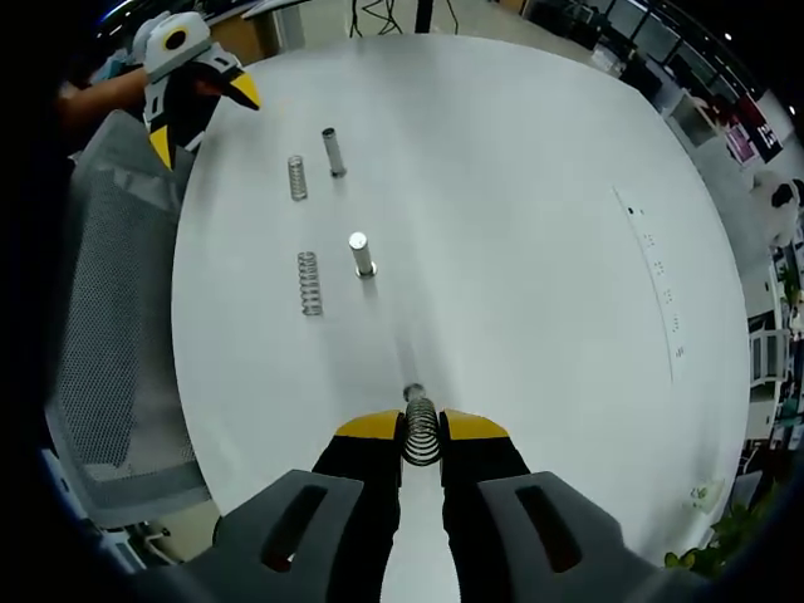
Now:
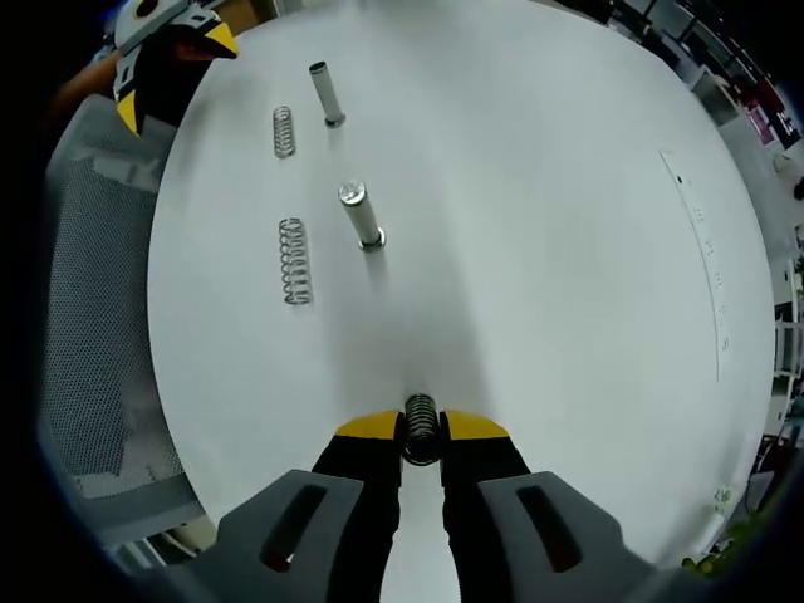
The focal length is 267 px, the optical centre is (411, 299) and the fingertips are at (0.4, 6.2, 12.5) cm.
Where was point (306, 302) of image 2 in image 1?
[318, 314]
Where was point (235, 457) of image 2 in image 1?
[248, 443]
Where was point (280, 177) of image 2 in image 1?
[294, 217]
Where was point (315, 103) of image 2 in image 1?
[323, 156]
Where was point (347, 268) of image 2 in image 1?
[347, 291]
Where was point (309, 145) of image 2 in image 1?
[317, 190]
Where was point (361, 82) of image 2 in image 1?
[359, 136]
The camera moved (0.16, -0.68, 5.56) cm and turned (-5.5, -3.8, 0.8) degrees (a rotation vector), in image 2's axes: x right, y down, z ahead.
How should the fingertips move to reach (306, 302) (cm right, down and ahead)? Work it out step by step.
Match in image 1: (318, 314)
Lens distortion: small
Corrected for the turn = (318, 314) rotated by (5.5, 3.8, -0.8) degrees = (338, 289)
Disparity in x = 338 - 306 = 32 px
Pixels from centre = 338 - 411 = -73 px
Depth = (focal length × move right - pixels from centre × move ahead) / disparity = (267 × 0.16 - (-73) × 5.56) / 32 = (42.72 - (-405.88)) / 32 = 448.6 / 32 = 14.0 cm
Right of the camera ≈ -5.8 cm
Down from the camera ≈ 0.2 cm
From the fingertips = (right, down, depth) - fingertips = (-5.8, 0.2, 14.0) - (0.4, 6.2, 12.5) = (-6.2, -6.0, 1.5) cm
Between the fingers? no
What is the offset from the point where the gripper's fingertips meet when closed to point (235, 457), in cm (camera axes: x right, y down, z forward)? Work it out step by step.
Match in image 1: (248, 443)
Lens distortion: too large to triangulate
Depth by eye ≈ 13.3 cm
Right of the camera ≈ -12.4 cm
Down from the camera ≈ 11.2 cm
From the fingertips = (right, down, depth) - fingertips = (-12.4, 11.2, 13.3) - (0.4, 6.2, 12.5) = (-12.8, 5.0, 0.8) cm
Between the fingers? no
